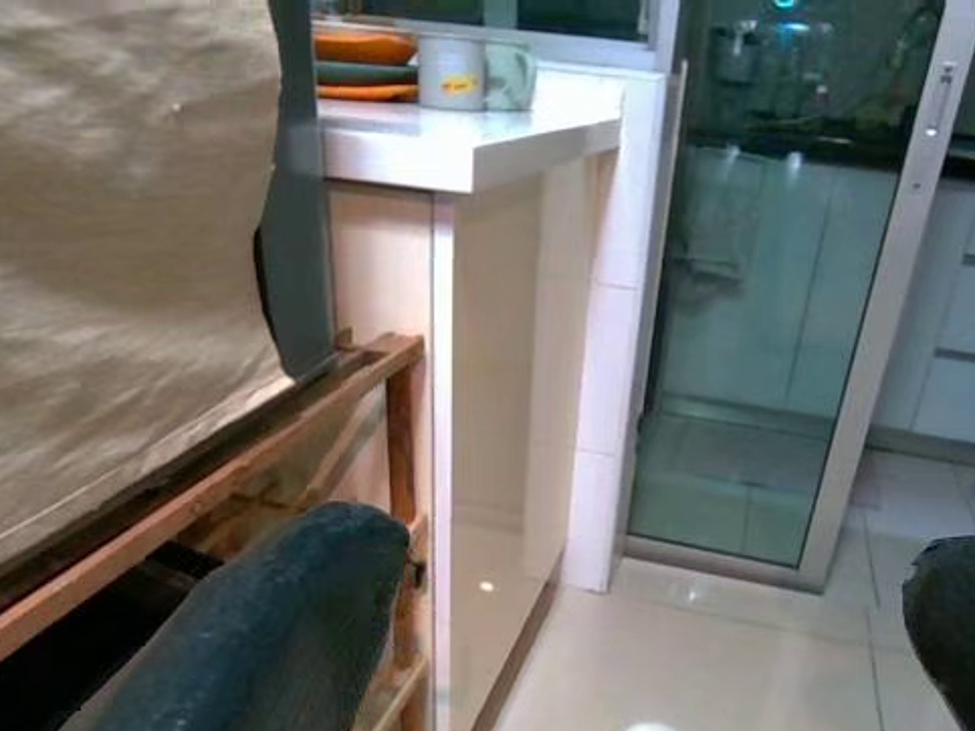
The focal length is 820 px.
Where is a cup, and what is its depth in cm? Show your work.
Position in the image: (451, 61)
Edges: (418, 72), (485, 72)
Apparent size = 485 - 418 = 67 px
True size: about 7.6 cm
Depth = focal length * true size / apparent size = 820 * 7.6 / 67 = 93.0 cm
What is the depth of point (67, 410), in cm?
37.4
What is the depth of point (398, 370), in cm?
68.9
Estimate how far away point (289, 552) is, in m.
0.08
